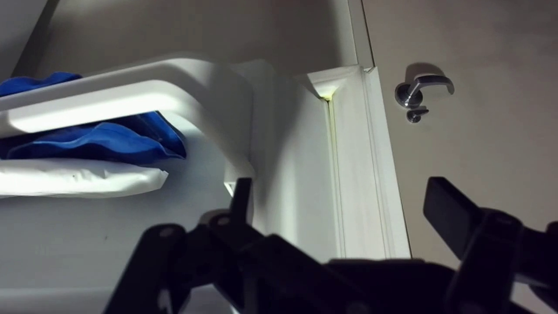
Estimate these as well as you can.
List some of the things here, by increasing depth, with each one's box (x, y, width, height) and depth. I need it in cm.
1. metal door handle: [395, 75, 60, 34]; 82.3 cm
2. beige door: [364, 0, 194, 266]; 82.7 cm

